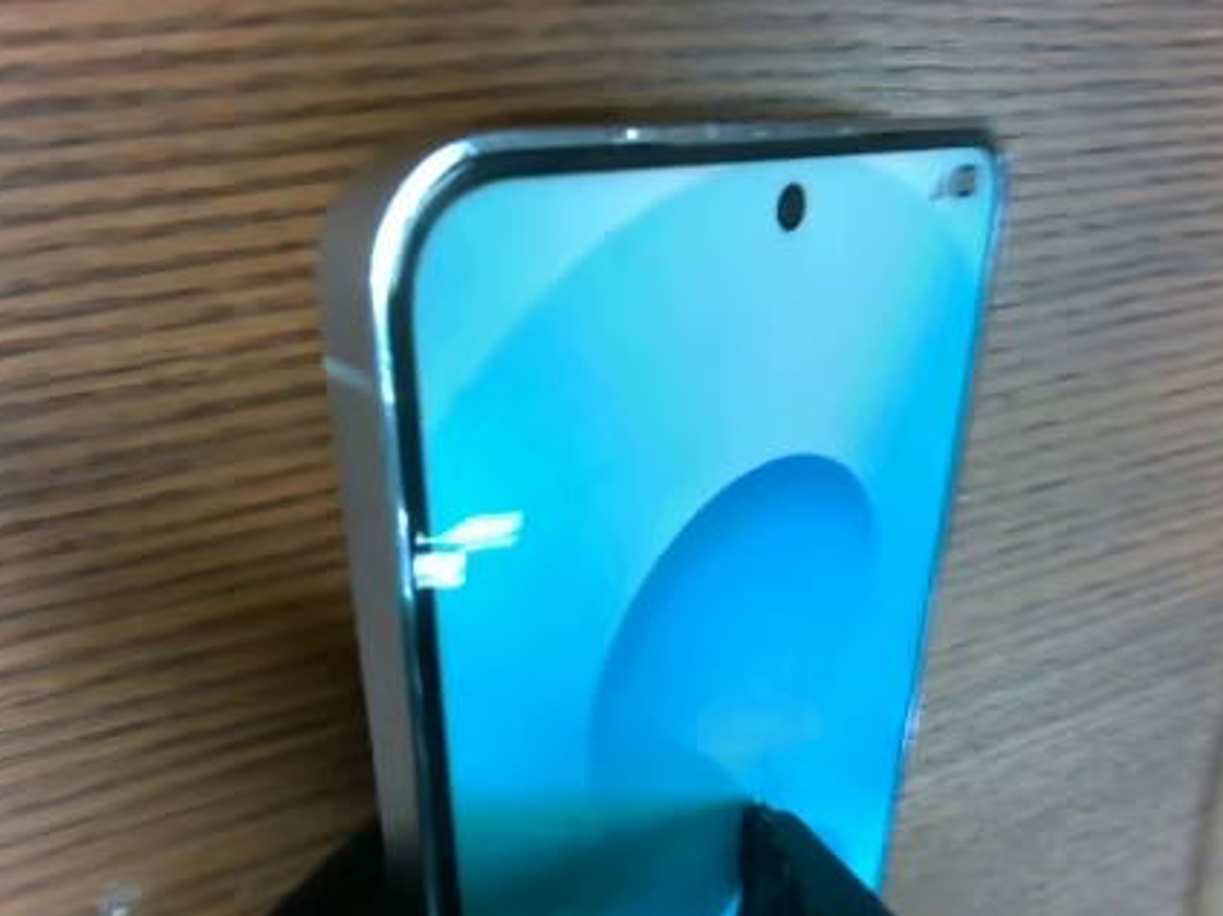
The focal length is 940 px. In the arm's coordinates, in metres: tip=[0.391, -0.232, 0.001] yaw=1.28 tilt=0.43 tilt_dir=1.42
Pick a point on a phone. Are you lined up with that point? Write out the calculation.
Phone: at (651, 313)
Going straight down, the gripper lands at: (596, 854)
Error right in the picture ≈ 0.004 m
Error up in the picture ≈ 0.054 m
Picture right, in the arm's axes = (cos(yaw), sin(yaw)) = (cos(1.28), sin(1.28)) = (0.287, 0.958)
Picture up, in the arm's axes = (-sin(yaw), cos(yaw)) = (-0.958, 0.287)
Move = error right * picture right + error up * picture up = 0.004 * (0.287, 0.958) + 0.054 * (-0.958, 0.287) = (-0.051, 0.019) m
Target = tip + move = (0.391, -0.232) + (-0.051, 0.019) = (0.340, -0.213) m
Length of the move = sqrt((-0.051)^2 + 0.019^2) = 0.054 m
Lined up (within 0.02 m)? 0.054 >= 0.02, so no
